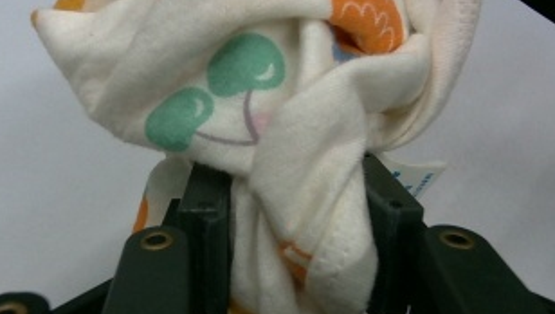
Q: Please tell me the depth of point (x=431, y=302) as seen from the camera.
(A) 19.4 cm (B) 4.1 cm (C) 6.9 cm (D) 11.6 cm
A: C
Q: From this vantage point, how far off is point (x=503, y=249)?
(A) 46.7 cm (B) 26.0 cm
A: B
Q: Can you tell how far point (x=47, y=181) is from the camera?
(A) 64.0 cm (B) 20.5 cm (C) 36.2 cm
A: B
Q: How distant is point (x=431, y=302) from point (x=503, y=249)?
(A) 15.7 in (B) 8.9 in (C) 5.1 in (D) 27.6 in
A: B
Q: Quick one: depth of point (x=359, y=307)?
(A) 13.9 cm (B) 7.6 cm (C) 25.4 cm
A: B
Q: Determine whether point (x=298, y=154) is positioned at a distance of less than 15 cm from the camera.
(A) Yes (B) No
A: A
